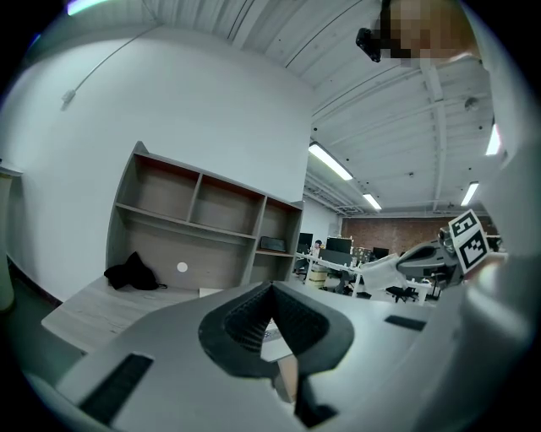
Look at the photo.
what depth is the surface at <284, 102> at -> 0.9 metres.
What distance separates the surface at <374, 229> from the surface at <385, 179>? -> 2.5 metres.
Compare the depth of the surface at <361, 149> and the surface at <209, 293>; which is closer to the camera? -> The surface at <209, 293>.
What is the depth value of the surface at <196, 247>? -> 0.6 metres.
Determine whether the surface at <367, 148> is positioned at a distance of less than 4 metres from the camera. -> Yes.
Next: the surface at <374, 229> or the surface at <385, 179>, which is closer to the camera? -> The surface at <385, 179>.
